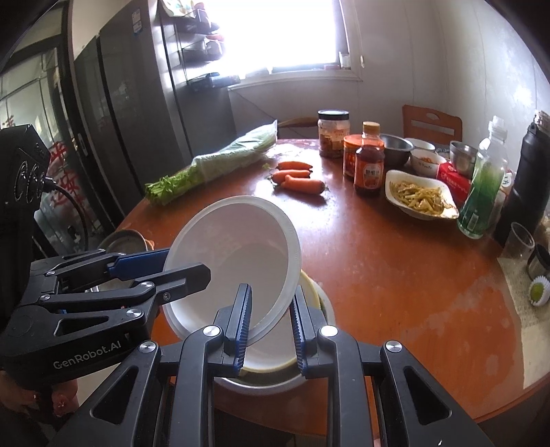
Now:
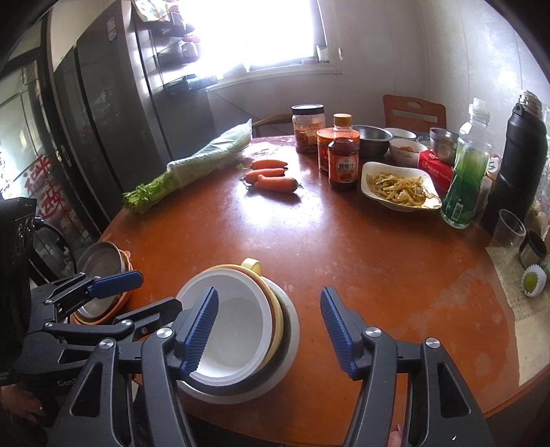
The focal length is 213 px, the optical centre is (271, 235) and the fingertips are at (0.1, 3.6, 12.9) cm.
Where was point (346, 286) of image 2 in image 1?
[372, 285]
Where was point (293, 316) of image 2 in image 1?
[330, 310]
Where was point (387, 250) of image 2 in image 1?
[409, 254]
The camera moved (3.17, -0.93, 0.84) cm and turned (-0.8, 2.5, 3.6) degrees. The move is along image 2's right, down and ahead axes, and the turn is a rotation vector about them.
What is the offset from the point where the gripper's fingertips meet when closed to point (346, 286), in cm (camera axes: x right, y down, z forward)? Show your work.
Same point in image 1: (372, 285)
Lens distortion: too large to triangulate
Estimated depth ≈ 25.3 cm
Right of the camera ≈ 9.6 cm
Down from the camera ≈ 6.5 cm
From the fingertips = (right, down, depth) - fingertips = (9.6, 6.5, 25.3) - (0.1, 3.6, 12.9) = (9.5, 2.9, 12.4) cm
Is that point where the fingertips would close? no
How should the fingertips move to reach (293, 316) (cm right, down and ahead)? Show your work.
Same point in image 1: (330, 310)
Lens distortion: too large to triangulate
Estimated depth ≈ 18.9 cm
Right of the camera ≈ 2.1 cm
Down from the camera ≈ 7.6 cm
From the fingertips = (right, down, depth) - fingertips = (2.1, 7.6, 18.9) - (0.1, 3.6, 12.9) = (2.0, 4.0, 6.0) cm
Is that point where the fingertips would close? no
